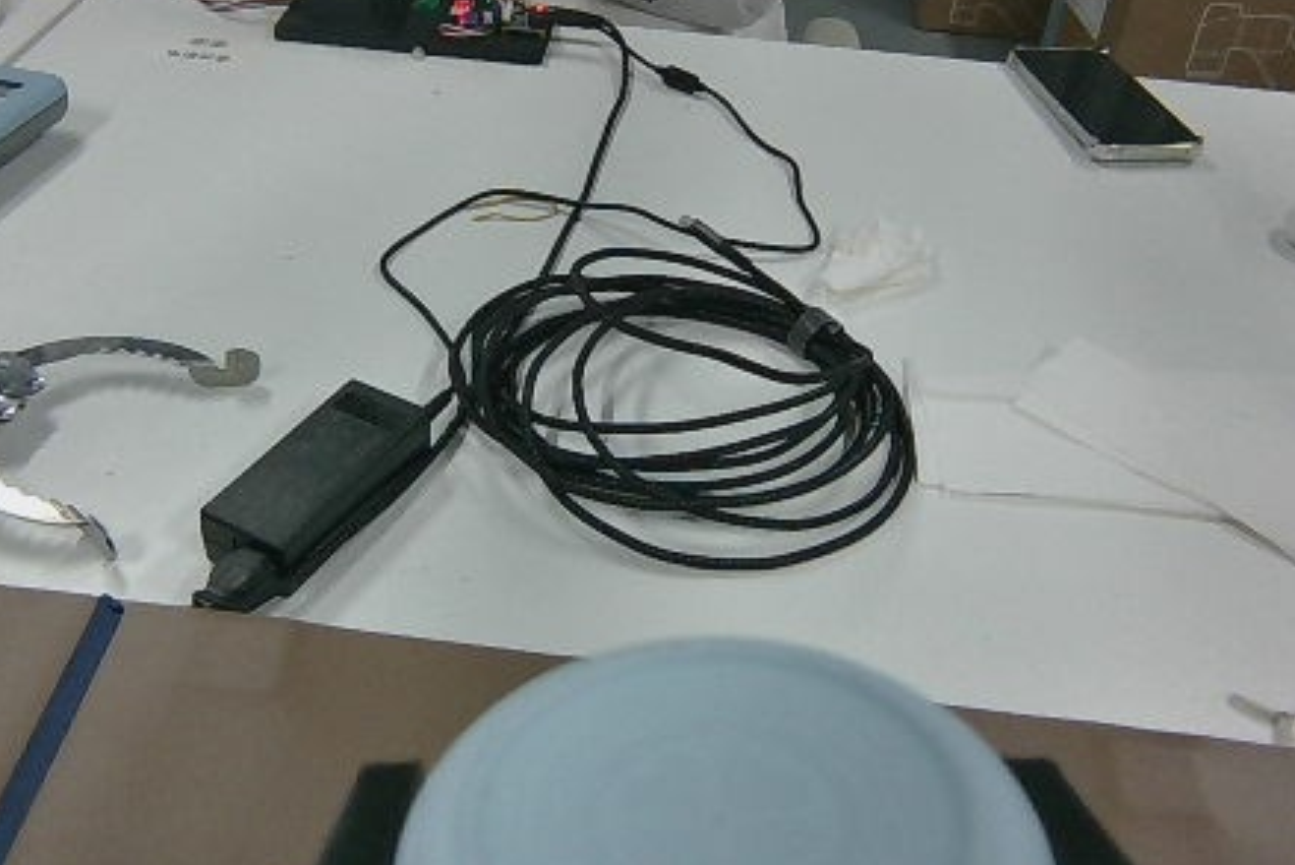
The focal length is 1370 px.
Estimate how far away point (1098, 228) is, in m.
0.853
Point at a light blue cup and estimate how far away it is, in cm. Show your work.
Pixel: (703, 836)
Edges: (402, 841), (1042, 841)
Apparent size = 1042 - 402 = 640 px
True size ~ 5.8 cm
Distance = focal length * true size / apparent size = 1370 * 5.8 / 640 = 12.4 cm
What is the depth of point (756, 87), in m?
0.992
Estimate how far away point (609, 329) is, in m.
0.727
